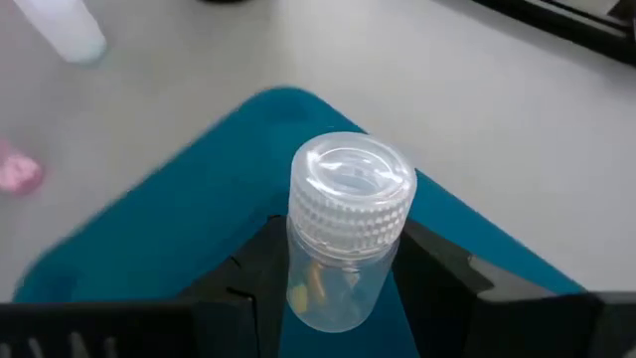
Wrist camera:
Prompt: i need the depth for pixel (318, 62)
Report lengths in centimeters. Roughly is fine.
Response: Around 25 cm.

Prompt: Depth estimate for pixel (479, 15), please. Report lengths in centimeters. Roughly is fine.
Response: Pixel (479, 15) sits about 26 cm away.

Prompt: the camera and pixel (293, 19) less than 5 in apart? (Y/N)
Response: N

